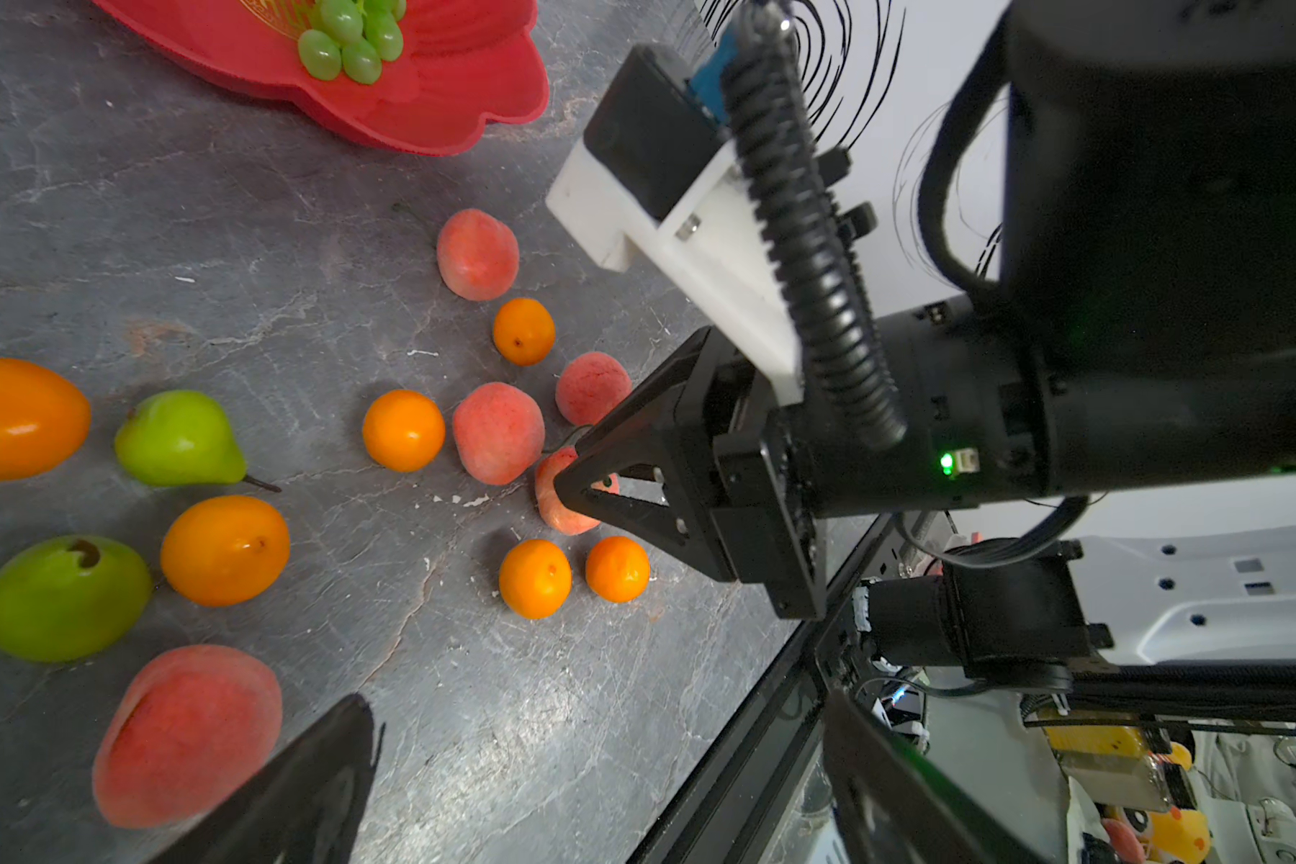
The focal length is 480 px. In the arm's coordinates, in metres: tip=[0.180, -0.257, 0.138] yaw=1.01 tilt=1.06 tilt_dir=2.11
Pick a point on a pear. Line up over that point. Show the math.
Pear: at (175, 439)
Going straight down, the gripper lands at: (390, 690)
Offset right in the picture ≈ -0.085 m
Offset up in the picture ≈ 0.067 m
Picture right, in the arm's axes = (cos(yaw), sin(yaw)) = (cos(1.01), sin(1.01)) = (0.532, 0.847)
Picture up, in the arm's axes = (-sin(yaw), cos(yaw)) = (-0.847, 0.532)
Move = offset right · picture right + offset up · picture up = -0.085 · (0.532, 0.847) + 0.067 · (-0.847, 0.532) = (-0.102, -0.036) m
Target = tip + move = (0.180, -0.257) + (-0.102, -0.036) = (0.078, -0.293) m
Length of the move = √((-0.102)² + (-0.036)²) = 0.108 m
Lined up already (within 0.02 m)? 0.108 ≥ 0.02, so no
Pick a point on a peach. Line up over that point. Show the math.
Peach: at (497, 421)
Going straight down, the gripper lands at: (390, 690)
Offset right in the picture ≈ 0.017 m
Offset up in the picture ≈ 0.099 m
Picture right, in the arm's axes = (cos(yaw), sin(yaw)) = (cos(1.01), sin(1.01)) = (0.532, 0.847)
Picture up, in the arm's axes = (-sin(yaw), cos(yaw)) = (-0.847, 0.532)
Move = offset right · picture right + offset up · picture up = 0.017 · (0.532, 0.847) + 0.099 · (-0.847, 0.532) = (-0.075, 0.067) m
Target = tip + move = (0.180, -0.257) + (-0.075, 0.067) = (0.105, -0.190) m
Length of the move = √((-0.075)² + 0.067²) = 0.101 m
Lined up already (within 0.02 m)? 0.101 ≥ 0.02, so no
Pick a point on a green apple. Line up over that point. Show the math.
Green apple: at (65, 598)
Going straight down, the gripper lands at: (390, 690)
Offset right in the picture ≈ -0.094 m
Offset up in the picture ≈ 0.022 m
Picture right, in the arm's axes = (cos(yaw), sin(yaw)) = (cos(1.01), sin(1.01)) = (0.532, 0.847)
Picture up, in the arm's axes = (-sin(yaw), cos(yaw)) = (-0.847, 0.532)
Move = offset right · picture right + offset up · picture up = -0.094 · (0.532, 0.847) + 0.022 · (-0.847, 0.532) = (-0.069, -0.068) m
Target = tip + move = (0.180, -0.257) + (-0.069, -0.068) = (0.111, -0.325) m
Length of the move = √((-0.069)² + (-0.068)²) = 0.097 m
Lined up already (within 0.02 m)? 0.097 ≥ 0.02, so no
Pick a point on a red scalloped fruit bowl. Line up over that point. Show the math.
Red scalloped fruit bowl: at (468, 76)
Going straight down, the gripper lands at: (390, 690)
Offset right in the picture ≈ -0.014 m (measured in the arm's xy plane; from this camera angle, the point appears right of the landing spot)
Offset up in the picture ≈ 0.310 m
Picture right, in the arm's axes = (cos(yaw), sin(yaw)) = (cos(1.01), sin(1.01)) = (0.532, 0.847)
Picture up, in the arm's axes = (-sin(yaw), cos(yaw)) = (-0.847, 0.532)
Move = offset right · picture right + offset up · picture up = -0.014 · (0.532, 0.847) + 0.310 · (-0.847, 0.532) = (-0.270, 0.153) m
Target = tip + move = (0.180, -0.257) + (-0.270, 0.153) = (-0.090, -0.104) m
Length of the move = √((-0.270)² + 0.153²) = 0.310 m
Lined up already (within 0.02 m)? 0.310 ≥ 0.02, so no
